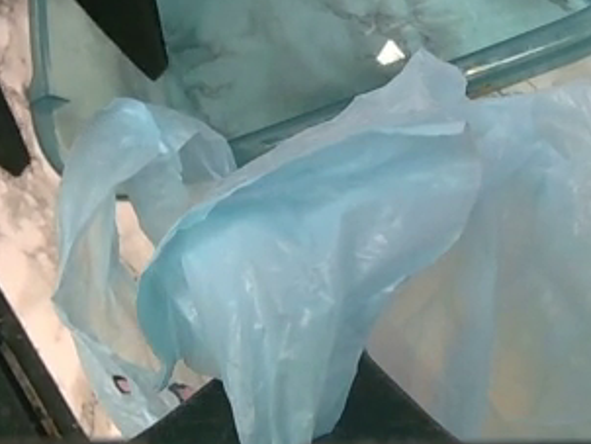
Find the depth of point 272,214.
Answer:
0.111 m.
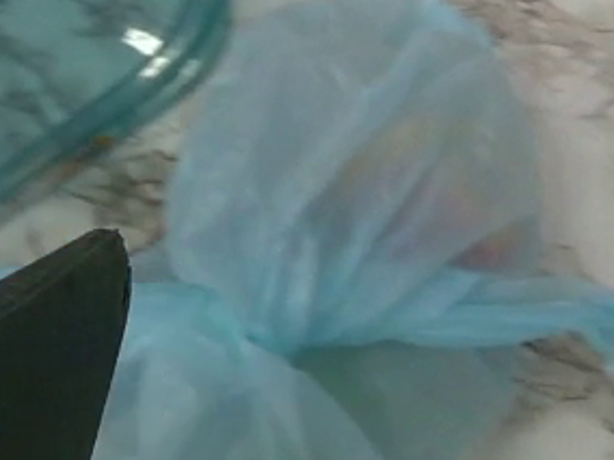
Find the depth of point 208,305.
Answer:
0.312 m.
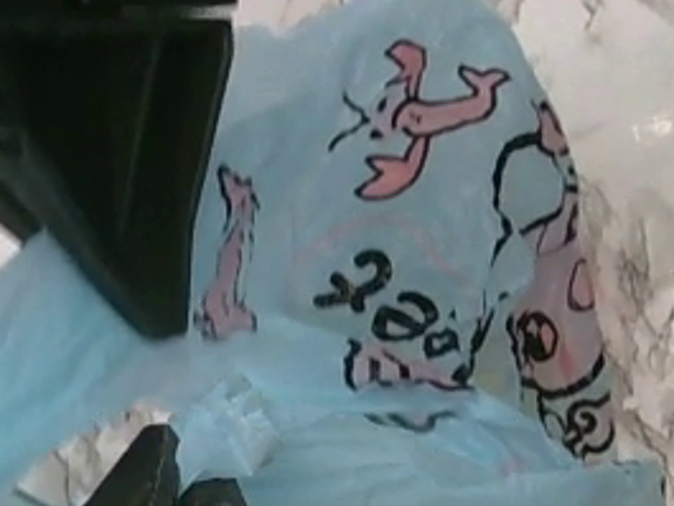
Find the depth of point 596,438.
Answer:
0.428 m.
